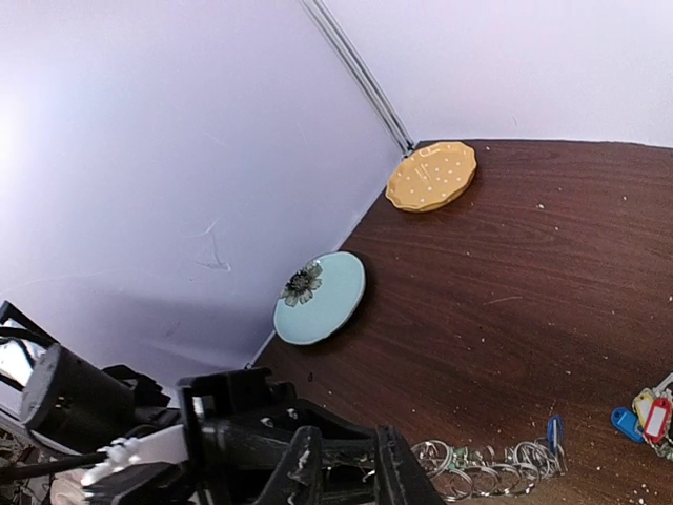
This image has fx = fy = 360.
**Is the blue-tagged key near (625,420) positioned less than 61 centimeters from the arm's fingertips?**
yep

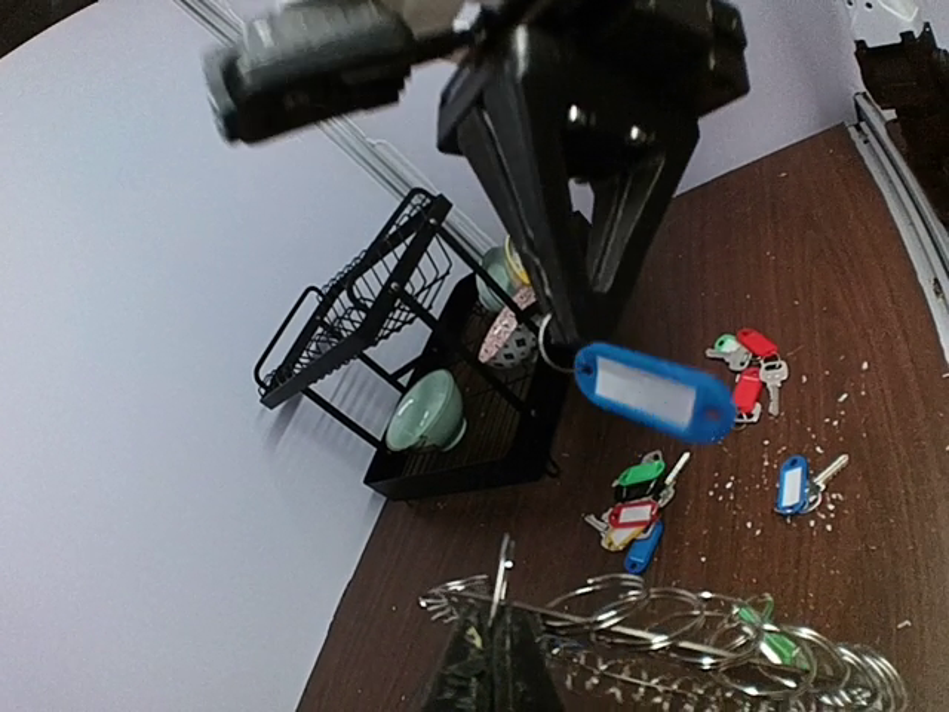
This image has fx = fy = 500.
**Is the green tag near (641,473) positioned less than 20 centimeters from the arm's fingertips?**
nope

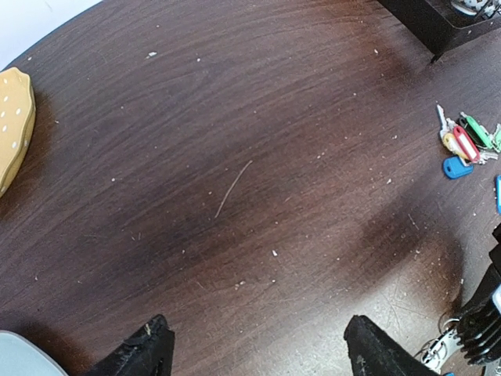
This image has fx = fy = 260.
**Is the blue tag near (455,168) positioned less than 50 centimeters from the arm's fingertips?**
yep

